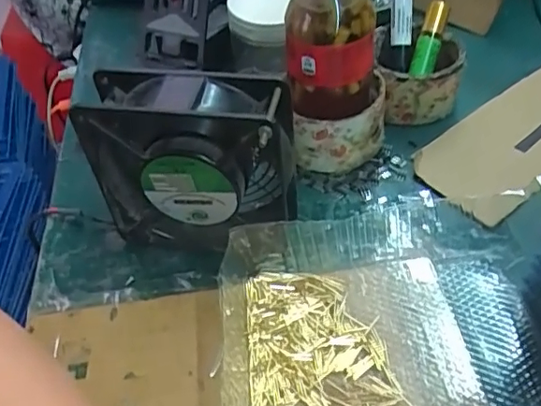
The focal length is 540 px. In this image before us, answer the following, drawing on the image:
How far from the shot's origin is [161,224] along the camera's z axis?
1.197 feet

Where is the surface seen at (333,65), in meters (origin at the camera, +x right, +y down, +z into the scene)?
(0.042, -0.091, 0.361)

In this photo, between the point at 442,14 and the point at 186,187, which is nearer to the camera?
the point at 186,187

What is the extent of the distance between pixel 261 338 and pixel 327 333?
3.8 centimetres

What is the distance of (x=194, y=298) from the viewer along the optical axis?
1.133ft

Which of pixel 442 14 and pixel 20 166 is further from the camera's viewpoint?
pixel 20 166

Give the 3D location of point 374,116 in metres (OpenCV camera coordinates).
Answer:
(0.075, -0.062, 0.391)

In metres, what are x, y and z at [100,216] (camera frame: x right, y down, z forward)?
(-0.124, 0.010, 0.397)

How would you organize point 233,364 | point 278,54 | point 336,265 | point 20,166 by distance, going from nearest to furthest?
point 233,364
point 336,265
point 278,54
point 20,166

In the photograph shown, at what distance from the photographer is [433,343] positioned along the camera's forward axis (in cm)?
30.9

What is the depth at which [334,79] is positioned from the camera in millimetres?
370

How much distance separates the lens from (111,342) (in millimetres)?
333

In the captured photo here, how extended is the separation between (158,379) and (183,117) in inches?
5.93

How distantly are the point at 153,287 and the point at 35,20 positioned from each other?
1.01 m

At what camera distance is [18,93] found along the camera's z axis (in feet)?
2.67

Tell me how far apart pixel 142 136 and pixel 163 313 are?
0.368 ft

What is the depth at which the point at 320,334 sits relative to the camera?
318 millimetres

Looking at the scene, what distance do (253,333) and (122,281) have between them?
0.10 m

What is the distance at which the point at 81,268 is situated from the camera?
0.38 meters

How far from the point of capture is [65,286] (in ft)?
1.20

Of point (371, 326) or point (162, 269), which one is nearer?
point (371, 326)

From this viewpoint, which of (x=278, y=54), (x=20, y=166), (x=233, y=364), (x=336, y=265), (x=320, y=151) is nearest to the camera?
(x=233, y=364)

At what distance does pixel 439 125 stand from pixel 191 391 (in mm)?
279
